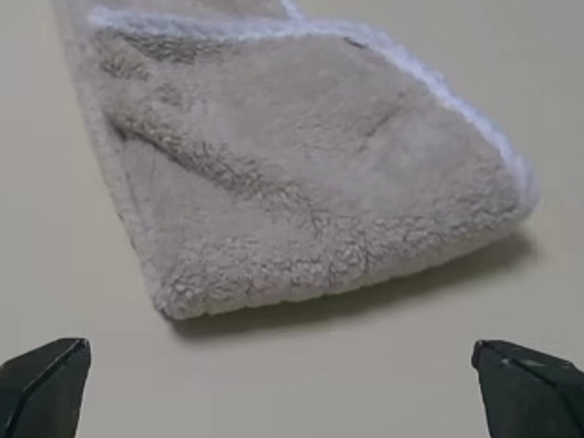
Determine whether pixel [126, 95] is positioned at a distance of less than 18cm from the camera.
no
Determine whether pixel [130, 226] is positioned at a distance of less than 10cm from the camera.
no
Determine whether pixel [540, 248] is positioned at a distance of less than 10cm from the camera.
no
